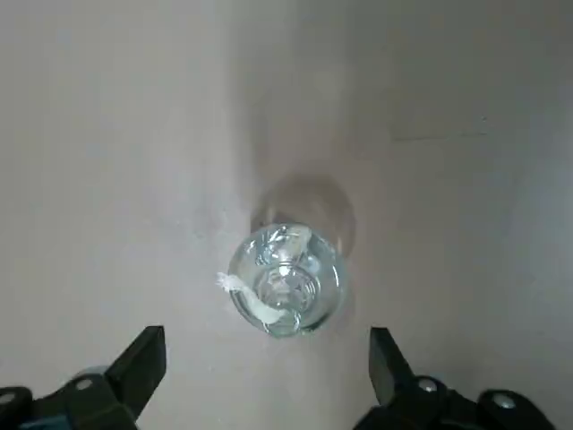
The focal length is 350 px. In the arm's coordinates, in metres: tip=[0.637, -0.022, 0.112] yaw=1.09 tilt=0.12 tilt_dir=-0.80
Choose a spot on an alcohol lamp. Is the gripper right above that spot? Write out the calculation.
Alcohol lamp: at (286, 282)
Going straight down, the gripper lands at: (276, 297)
Gap right in the image ~ 0.004 m
Gap up in the image ~ 0.001 m
Image right, in the arm's axes = (cos(yaw), sin(yaw)) = (cos(1.09), sin(1.09)) = (0.462, 0.887)
Image up, in the arm's axes = (-sin(yaw), cos(yaw)) = (-0.887, 0.462)
Move = gap right * image right + gap up * image up = 0.004 * (0.462, 0.887) + 0.001 * (-0.887, 0.462) = (0.001, 0.004) m
Target = tip + move = (0.637, -0.022) + (0.001, 0.004) = (0.638, -0.018) m
Distance to move = sqrt(0.001**2 + 0.004**2) = 0.004 m
Lined up (within 0.02 m)? 0.004 < 0.02, so yes
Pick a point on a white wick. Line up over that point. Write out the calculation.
White wick: at (260, 309)
Going straight down, the gripper lands at: (276, 297)
Gap right in the image ~ -0.008 m
Gap up in the image ~ -0.003 m
Image right, in the arm's axes = (cos(yaw), sin(yaw)) = (cos(1.09), sin(1.09)) = (0.462, 0.887)
Image up, in the arm's axes = (-sin(yaw), cos(yaw)) = (-0.887, 0.462)
Move = gap right * image right + gap up * image up = -0.008 * (0.462, 0.887) + (-0.003) * (-0.887, 0.462) = (-0.001, -0.008) m
Target = tip + move = (0.637, -0.022) + (-0.001, -0.008) = (0.636, -0.030) m
Distance to move = sqrt((-0.001)**2 + (-0.008)**2) = 0.008 m
Lined up before moving (within 0.02 m)? 0.008 < 0.02, so yes
